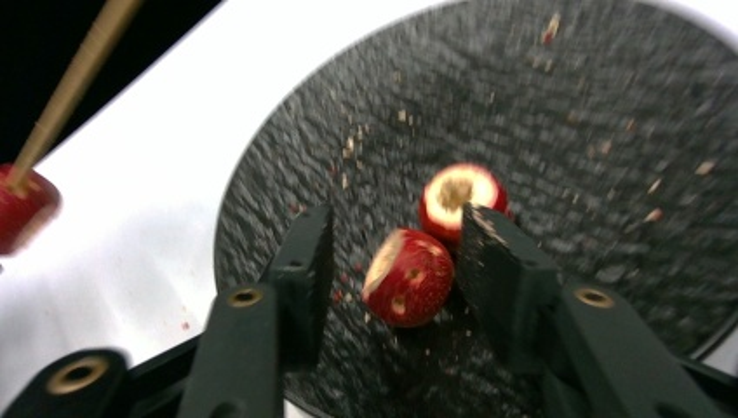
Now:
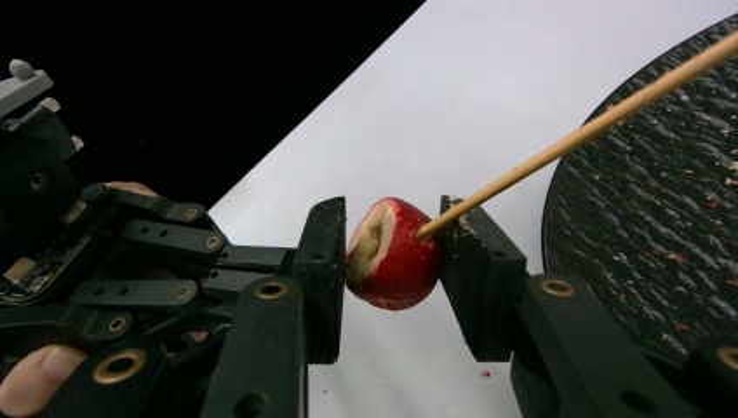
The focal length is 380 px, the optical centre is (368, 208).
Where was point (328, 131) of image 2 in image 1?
[109, 133]
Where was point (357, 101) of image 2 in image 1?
[140, 103]
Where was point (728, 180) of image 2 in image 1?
[344, 153]
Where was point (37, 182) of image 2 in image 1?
out of view
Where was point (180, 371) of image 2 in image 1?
on the gripper
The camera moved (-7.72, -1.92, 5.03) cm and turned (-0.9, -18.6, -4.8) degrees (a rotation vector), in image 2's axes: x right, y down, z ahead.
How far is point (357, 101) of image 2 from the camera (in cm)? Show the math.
Match in image 1: (140, 103)
Lens distortion: small
Corrected for the turn = (140, 103) rotated by (0.9, 18.6, 4.8) degrees = (292, 98)
Parallax in x = 292 − 357 = -65 px
Pixels from centre = 292 − 368 = -76 px
Depth = (focal length × move right − pixels from centre × move ahead) ÷ parallax = (380 × (-7.72) − (-76) × 5.03) ÷ (-65) = (-2933.6 − (-382.28)) ÷ (-65) = -2551.32 ÷ (-65) = 39.3 cm
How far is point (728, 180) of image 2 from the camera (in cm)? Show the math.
Match in image 1: (344, 153)
Lens distortion: small
Corrected for the turn = (344, 153) rotated by (0.9, 18.6, 4.8) degrees = (475, 148)
Parallax in x = 475 − 728 = -253 px
Pixels from centre = 475 − 368 = 107 px
Depth = (focal length × move right − pixels from centre × move ahead) ÷ parallax = (380 × (-7.72) − 107 × 5.03) ÷ (-253) = (-2933.6 − 538.21) ÷ (-253) = -3471.81 ÷ (-253) = 13.7 cm
